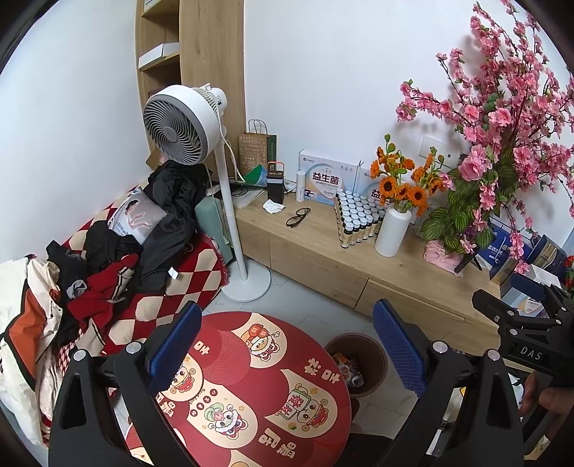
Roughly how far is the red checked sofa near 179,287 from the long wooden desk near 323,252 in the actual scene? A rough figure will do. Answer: 64 cm
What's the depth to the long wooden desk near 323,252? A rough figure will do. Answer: 82 cm
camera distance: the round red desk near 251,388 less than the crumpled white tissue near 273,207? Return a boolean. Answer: true
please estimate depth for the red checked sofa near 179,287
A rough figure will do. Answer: 88 cm
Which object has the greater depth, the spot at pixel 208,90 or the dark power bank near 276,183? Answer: the dark power bank near 276,183
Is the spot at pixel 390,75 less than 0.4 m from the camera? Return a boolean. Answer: false
